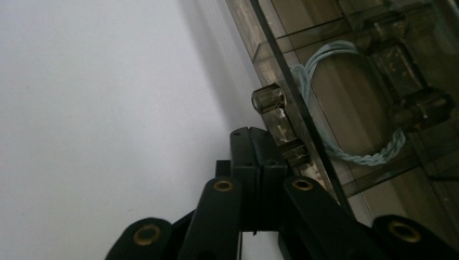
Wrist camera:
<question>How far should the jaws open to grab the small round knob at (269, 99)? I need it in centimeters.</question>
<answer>About 1.2 centimeters, judging by the image.</answer>
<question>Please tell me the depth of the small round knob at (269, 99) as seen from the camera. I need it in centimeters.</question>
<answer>About 8.5 centimeters.</answer>
